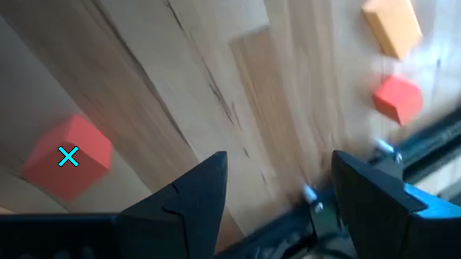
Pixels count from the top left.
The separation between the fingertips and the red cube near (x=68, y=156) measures 11.9cm.
